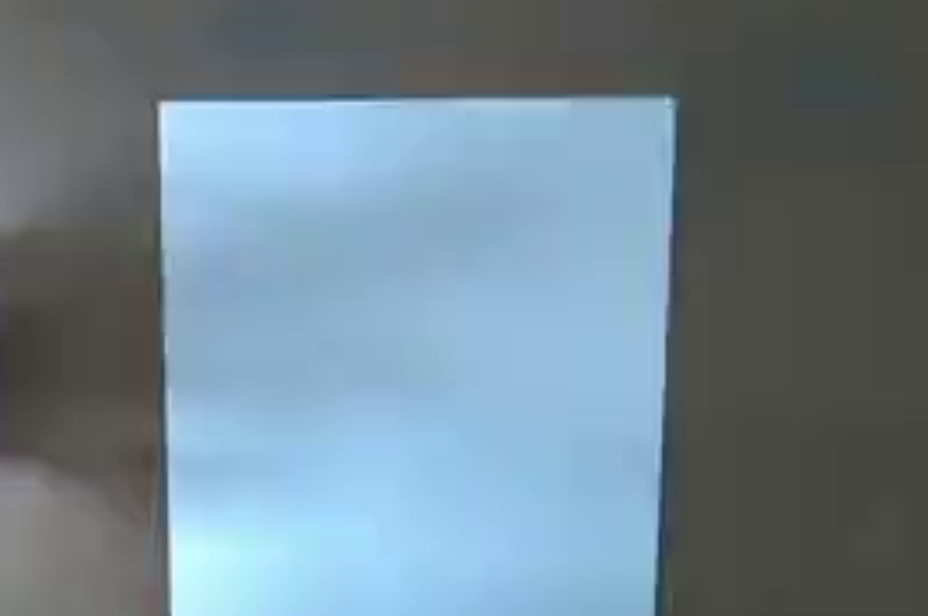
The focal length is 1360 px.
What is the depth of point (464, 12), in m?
0.554
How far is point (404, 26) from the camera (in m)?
0.556
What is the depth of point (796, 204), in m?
0.561
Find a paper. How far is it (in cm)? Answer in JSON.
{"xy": [414, 292], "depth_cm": 57.2}
